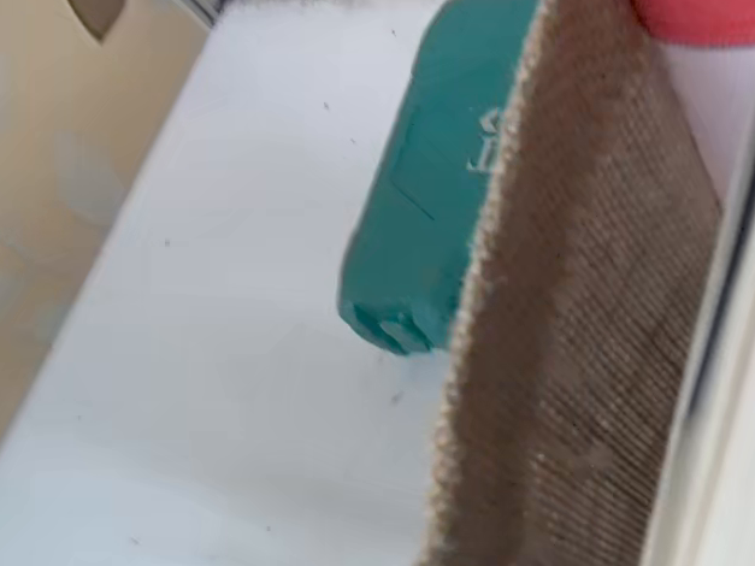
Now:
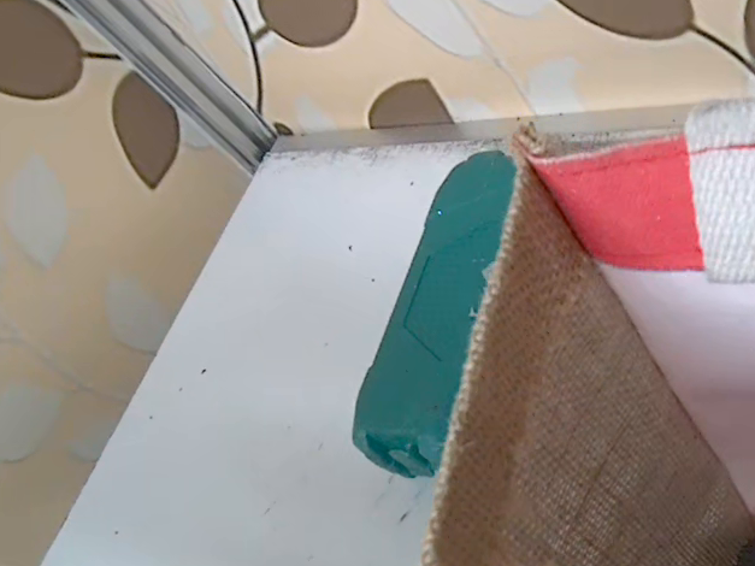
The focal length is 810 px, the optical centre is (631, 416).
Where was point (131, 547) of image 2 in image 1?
[97, 435]
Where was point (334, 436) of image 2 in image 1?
[317, 311]
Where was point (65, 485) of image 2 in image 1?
[23, 372]
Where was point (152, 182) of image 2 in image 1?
[98, 33]
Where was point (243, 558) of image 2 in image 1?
[220, 445]
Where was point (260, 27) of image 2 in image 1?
out of view
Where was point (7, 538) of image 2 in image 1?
out of view
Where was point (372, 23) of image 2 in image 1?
out of view
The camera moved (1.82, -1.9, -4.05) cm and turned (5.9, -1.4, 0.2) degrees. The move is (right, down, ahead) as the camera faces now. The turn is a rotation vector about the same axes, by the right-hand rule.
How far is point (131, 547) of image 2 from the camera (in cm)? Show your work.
Match in image 1: (97, 435)
Lens distortion: small, but non-square pixels can throw off triangulation
Estimated depth ≈ 57.1 cm
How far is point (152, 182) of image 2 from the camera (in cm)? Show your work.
Match in image 1: (98, 33)
Lens distortion: small, but non-square pixels can throw off triangulation
Estimated depth ≈ 70.8 cm
